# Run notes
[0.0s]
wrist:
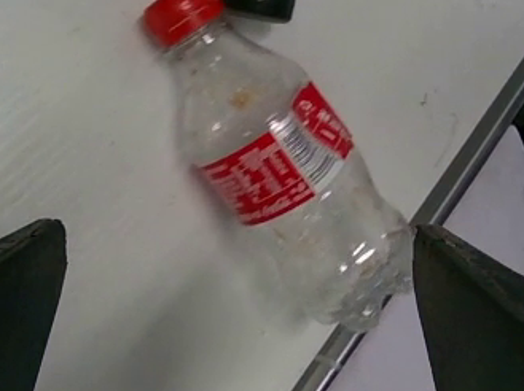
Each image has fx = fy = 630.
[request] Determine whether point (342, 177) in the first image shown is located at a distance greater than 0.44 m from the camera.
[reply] no
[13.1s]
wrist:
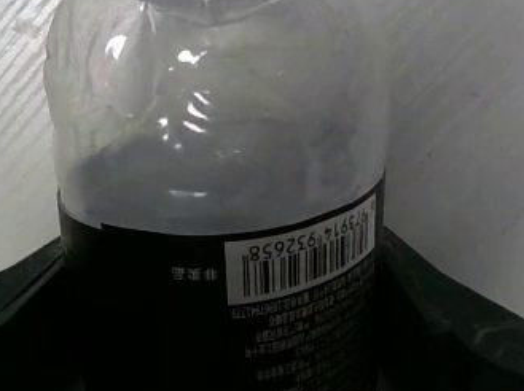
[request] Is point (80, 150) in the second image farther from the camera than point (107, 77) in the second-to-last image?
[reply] no
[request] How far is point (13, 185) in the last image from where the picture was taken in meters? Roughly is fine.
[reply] 0.15 m
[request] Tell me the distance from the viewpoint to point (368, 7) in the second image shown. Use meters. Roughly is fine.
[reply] 0.15 m
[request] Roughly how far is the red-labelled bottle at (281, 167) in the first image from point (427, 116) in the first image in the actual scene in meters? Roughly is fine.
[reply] 0.16 m
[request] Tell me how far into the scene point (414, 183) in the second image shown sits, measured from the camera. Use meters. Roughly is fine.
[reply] 0.16 m
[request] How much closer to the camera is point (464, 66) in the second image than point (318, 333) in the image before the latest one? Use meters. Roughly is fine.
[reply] 0.17 m
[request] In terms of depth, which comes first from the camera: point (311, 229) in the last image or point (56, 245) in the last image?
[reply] point (311, 229) in the last image
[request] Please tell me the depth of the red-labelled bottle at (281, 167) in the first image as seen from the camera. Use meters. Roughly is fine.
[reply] 0.23 m
